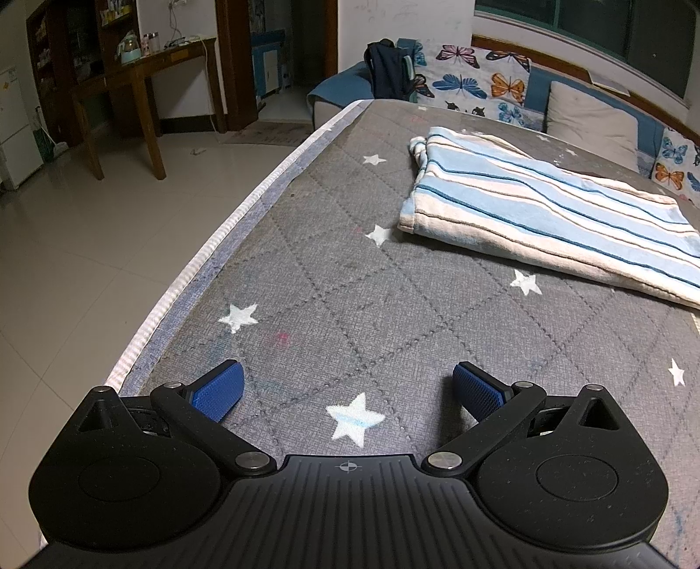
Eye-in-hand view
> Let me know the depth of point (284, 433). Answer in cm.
13.5 cm, roughly.
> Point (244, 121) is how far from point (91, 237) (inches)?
Approximately 55.9 in.
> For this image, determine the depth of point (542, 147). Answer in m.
Maybe 0.392 m.
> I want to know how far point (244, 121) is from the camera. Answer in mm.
Looks like 2170 mm.
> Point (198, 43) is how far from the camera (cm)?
153.2 cm from the camera.
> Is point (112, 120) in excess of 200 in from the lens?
no
